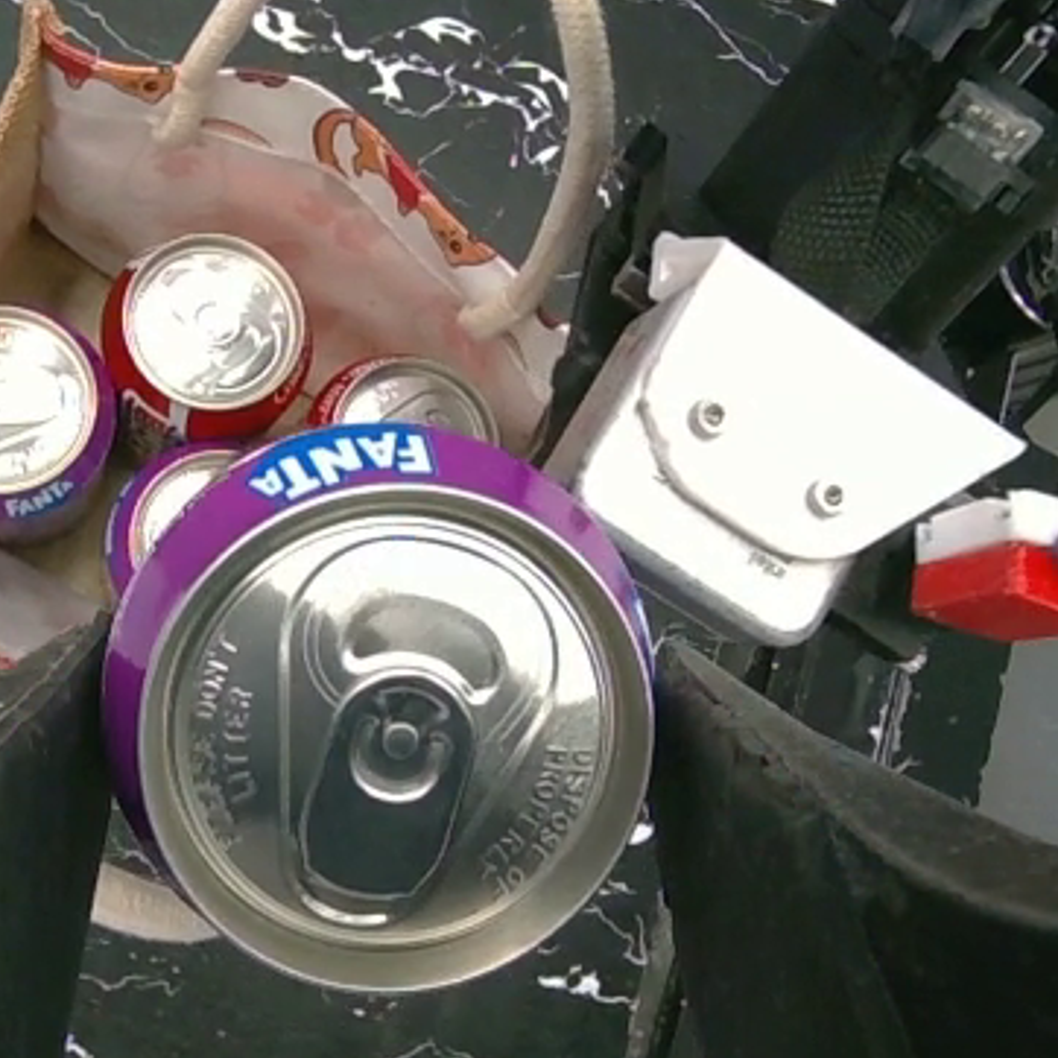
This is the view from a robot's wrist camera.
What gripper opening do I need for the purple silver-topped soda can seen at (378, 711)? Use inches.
I'd estimate 2.3 in.

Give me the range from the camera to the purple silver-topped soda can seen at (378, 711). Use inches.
4.6 in from the camera.

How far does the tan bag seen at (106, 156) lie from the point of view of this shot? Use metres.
The depth is 0.347 m.

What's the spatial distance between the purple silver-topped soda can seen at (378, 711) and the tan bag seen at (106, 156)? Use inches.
Straight line: 10.9 in.

